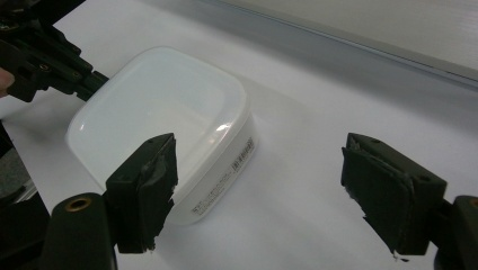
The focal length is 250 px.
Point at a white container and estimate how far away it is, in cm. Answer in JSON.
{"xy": [169, 93], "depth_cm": 18.1}
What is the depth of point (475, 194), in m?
0.158
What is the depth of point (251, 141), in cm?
19.9
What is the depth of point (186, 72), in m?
0.185
